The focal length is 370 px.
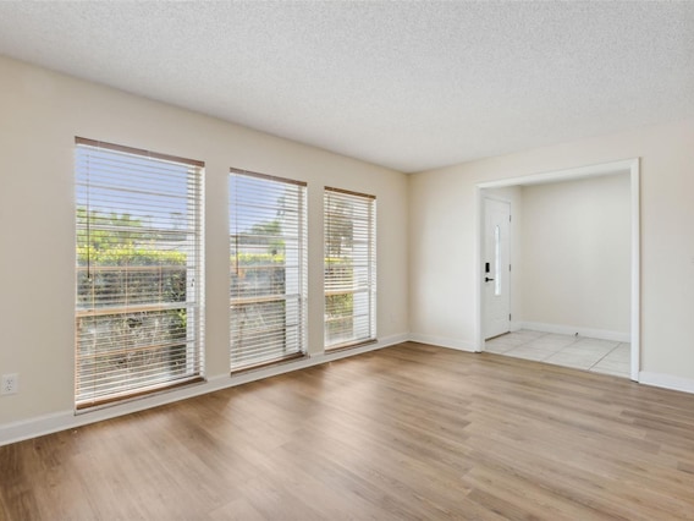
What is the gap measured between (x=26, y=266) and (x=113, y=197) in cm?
77

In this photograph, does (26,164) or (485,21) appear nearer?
(485,21)

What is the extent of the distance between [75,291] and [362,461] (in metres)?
2.45

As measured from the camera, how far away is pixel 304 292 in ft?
14.5

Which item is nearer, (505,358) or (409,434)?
(409,434)

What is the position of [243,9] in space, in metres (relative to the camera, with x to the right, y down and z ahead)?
(-0.58, -1.40, 2.06)

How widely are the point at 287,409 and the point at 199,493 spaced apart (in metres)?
1.18

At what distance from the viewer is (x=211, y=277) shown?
3.56 meters

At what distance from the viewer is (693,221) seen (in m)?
3.58

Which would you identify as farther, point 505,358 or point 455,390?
point 505,358

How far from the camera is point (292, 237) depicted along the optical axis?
429 cm

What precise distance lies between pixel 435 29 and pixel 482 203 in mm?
3324

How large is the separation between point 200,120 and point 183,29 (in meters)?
1.35

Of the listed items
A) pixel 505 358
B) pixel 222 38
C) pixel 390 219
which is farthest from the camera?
pixel 390 219

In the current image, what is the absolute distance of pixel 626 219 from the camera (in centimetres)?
564

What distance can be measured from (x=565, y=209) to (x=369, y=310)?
3791mm

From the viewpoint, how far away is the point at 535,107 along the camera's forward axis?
11.0ft

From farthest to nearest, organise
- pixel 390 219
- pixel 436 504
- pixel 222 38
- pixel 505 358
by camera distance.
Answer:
pixel 390 219
pixel 505 358
pixel 222 38
pixel 436 504

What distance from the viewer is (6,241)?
2547mm

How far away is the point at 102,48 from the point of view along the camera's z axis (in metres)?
2.44

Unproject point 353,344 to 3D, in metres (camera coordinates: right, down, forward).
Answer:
(0.09, 1.14, 5.06)

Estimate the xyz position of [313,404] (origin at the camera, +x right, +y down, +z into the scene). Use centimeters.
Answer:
(-30, 126, 327)

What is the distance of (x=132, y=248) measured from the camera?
122 inches
